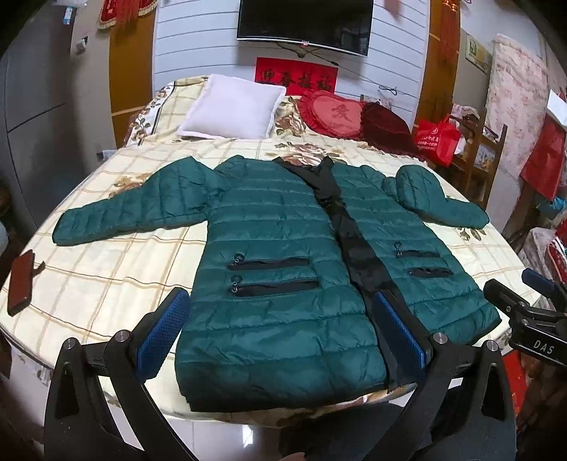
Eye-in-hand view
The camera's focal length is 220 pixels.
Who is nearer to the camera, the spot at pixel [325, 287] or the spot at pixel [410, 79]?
The spot at pixel [325, 287] is closer to the camera.
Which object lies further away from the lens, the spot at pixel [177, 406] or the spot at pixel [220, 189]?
The farther one is the spot at pixel [220, 189].
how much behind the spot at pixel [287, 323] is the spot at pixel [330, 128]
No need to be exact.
0.91 meters.
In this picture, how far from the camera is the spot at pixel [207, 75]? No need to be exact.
Roughly 0.99 meters from the viewpoint.
